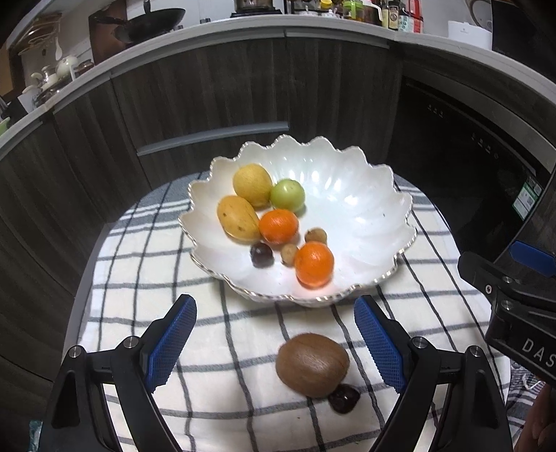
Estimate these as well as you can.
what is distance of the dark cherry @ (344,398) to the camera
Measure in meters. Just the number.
0.142

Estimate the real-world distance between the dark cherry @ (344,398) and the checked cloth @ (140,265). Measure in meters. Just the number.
0.301

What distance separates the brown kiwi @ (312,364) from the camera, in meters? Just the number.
0.147

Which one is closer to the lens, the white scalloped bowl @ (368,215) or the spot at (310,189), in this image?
white scalloped bowl @ (368,215)

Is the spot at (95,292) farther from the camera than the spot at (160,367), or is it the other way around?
spot at (95,292)

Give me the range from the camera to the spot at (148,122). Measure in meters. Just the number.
0.634

